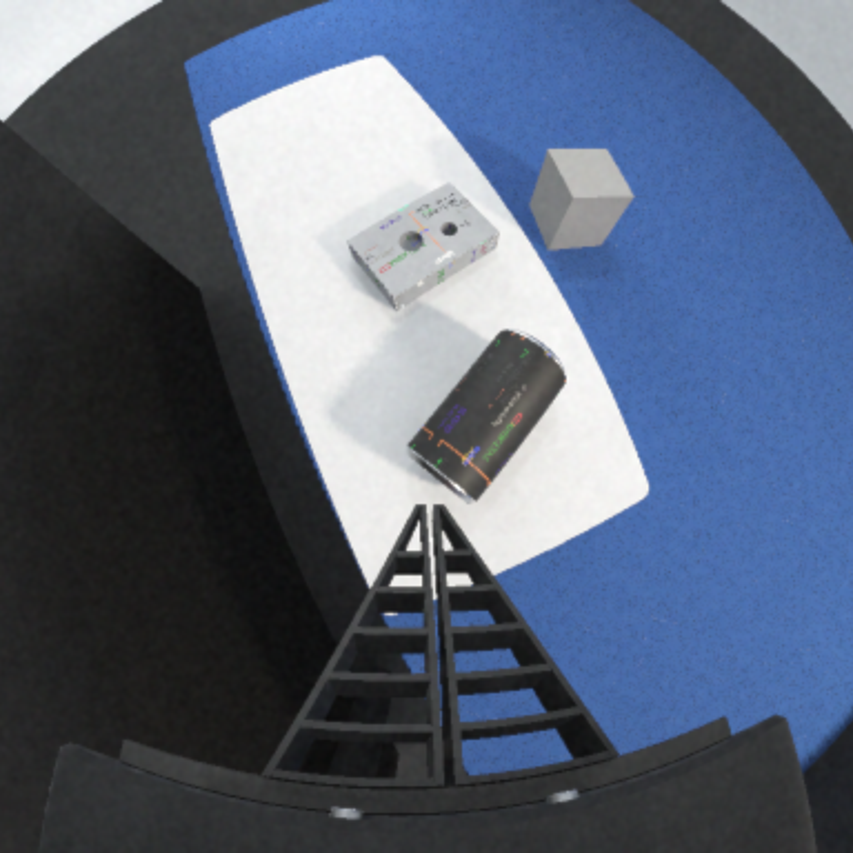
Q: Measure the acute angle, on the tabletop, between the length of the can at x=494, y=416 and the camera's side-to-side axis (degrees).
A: 51°
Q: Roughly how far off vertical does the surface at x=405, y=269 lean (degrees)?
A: 90°
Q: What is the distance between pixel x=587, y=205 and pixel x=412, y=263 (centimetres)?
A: 16 cm
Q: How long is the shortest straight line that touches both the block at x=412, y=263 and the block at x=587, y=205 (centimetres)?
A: 5 cm
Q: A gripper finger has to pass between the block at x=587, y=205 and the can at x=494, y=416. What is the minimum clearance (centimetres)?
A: 12 cm
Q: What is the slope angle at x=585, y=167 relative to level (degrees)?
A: 0°
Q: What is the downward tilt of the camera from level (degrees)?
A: 83°
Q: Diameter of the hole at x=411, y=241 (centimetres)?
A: 2 cm
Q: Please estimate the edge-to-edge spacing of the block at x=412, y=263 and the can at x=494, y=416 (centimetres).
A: 7 cm
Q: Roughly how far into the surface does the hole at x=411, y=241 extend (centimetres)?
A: 1 cm
